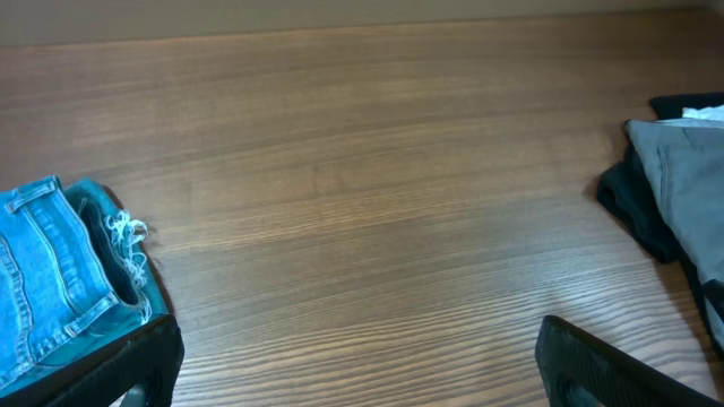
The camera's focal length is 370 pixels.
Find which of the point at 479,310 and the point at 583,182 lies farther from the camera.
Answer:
The point at 583,182.
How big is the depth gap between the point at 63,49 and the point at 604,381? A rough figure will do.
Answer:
Roughly 19 in.
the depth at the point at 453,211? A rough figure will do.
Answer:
Roughly 20 in.
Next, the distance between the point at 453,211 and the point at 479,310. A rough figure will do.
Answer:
Roughly 5 in.
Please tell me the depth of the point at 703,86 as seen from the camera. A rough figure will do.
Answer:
Roughly 27 in.
